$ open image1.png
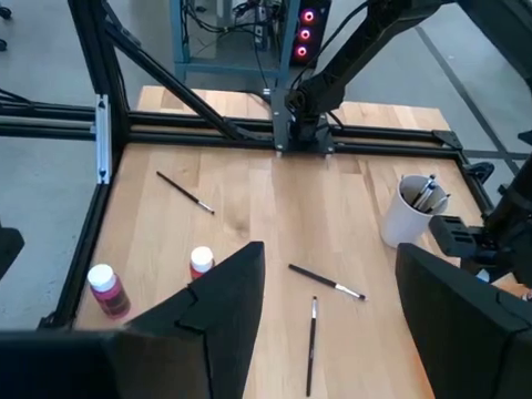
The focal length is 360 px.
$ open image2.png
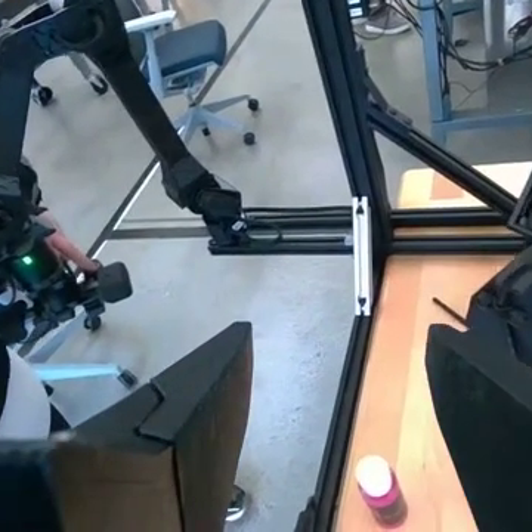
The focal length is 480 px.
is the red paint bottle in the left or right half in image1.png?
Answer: left
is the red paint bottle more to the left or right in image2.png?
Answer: right
